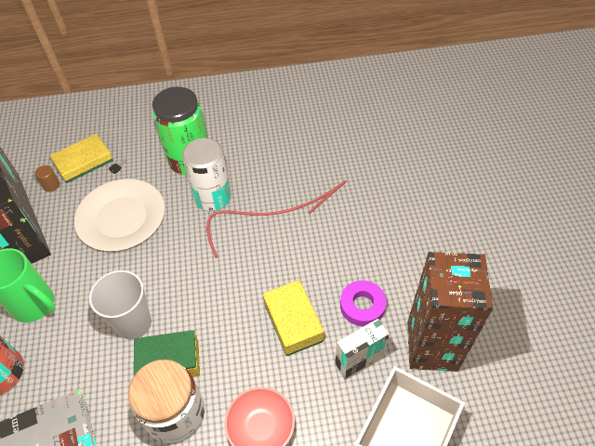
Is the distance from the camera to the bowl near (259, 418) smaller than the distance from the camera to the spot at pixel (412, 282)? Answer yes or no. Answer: Yes.
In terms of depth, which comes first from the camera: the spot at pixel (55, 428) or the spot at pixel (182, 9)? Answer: The spot at pixel (55, 428).
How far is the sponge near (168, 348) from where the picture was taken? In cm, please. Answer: Roughly 81.8 cm.
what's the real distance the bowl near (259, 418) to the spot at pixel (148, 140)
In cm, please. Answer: Roughly 58.4 cm.
